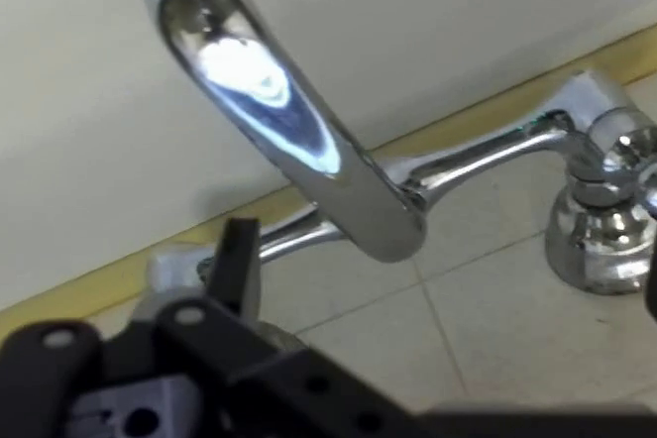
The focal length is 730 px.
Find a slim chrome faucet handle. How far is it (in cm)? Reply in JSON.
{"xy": [214, 31], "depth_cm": 20.1}
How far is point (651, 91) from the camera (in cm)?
46.5
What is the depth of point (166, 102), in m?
0.61
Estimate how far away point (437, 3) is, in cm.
56.4
